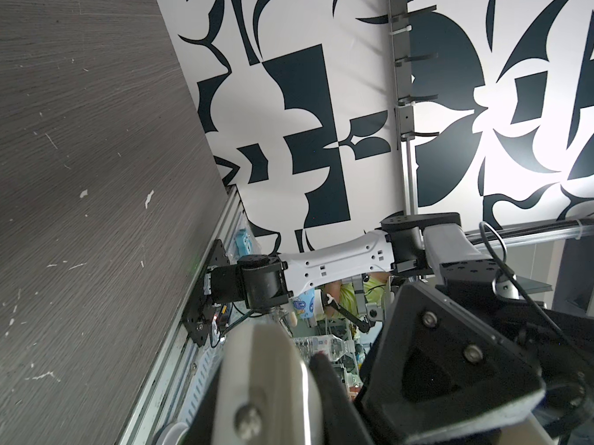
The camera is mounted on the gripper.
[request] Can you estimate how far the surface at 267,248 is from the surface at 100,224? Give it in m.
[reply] About 0.589 metres.
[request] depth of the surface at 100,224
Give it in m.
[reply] About 0.316 metres.
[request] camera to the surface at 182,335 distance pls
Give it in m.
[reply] About 0.443 metres.
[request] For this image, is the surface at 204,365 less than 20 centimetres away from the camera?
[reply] No.
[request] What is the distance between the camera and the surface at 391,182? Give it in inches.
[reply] About 30.3 inches.
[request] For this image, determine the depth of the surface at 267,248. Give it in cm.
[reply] About 88.6 centimetres.
